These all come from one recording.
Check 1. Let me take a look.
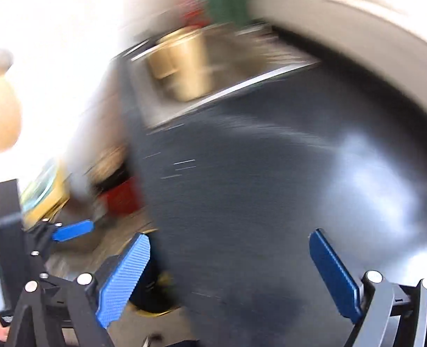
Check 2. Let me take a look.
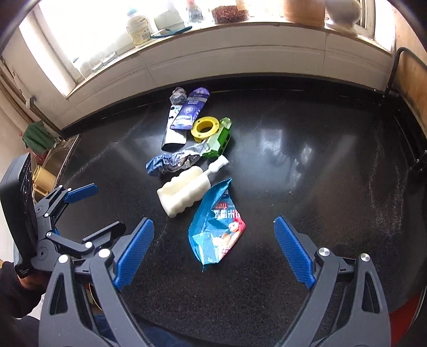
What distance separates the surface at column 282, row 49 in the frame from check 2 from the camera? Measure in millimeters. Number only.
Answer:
258
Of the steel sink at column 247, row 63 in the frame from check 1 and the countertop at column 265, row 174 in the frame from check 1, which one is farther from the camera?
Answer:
steel sink
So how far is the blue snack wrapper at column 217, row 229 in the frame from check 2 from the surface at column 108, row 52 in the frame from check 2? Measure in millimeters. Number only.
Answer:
599
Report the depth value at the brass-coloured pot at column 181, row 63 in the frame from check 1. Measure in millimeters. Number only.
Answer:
612
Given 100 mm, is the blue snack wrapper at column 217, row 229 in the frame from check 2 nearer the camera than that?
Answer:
no
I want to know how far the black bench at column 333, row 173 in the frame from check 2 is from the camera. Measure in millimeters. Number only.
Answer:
219
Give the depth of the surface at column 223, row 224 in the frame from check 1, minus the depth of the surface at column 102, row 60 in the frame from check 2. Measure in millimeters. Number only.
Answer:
-65
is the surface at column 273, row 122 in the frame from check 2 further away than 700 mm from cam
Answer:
no
